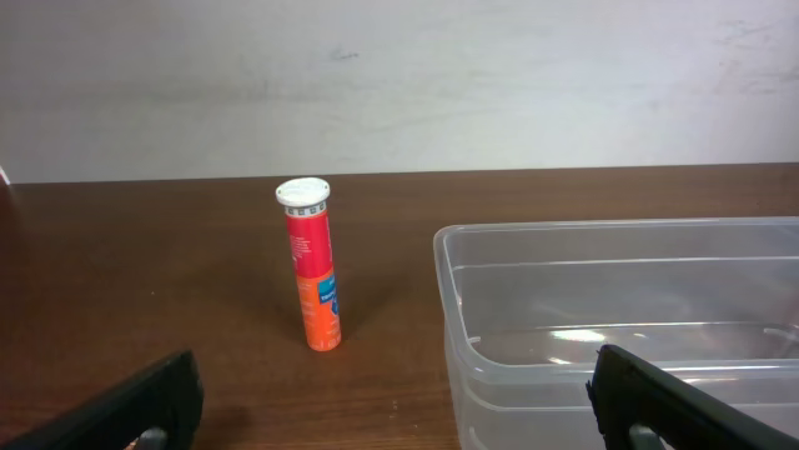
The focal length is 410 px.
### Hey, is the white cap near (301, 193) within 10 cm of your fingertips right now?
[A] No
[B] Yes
[A] No

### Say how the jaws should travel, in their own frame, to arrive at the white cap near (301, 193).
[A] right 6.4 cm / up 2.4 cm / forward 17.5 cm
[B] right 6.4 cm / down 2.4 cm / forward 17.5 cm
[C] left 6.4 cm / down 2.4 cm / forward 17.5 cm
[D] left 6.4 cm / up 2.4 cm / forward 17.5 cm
[C] left 6.4 cm / down 2.4 cm / forward 17.5 cm

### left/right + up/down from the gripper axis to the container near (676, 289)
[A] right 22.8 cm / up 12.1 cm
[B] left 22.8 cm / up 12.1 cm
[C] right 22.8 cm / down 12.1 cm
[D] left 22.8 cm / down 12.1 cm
[C] right 22.8 cm / down 12.1 cm

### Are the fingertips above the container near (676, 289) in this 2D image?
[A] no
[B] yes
[A] no

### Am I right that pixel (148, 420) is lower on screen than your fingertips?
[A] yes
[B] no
[A] yes

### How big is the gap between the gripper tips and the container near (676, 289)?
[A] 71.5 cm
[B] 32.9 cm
[B] 32.9 cm

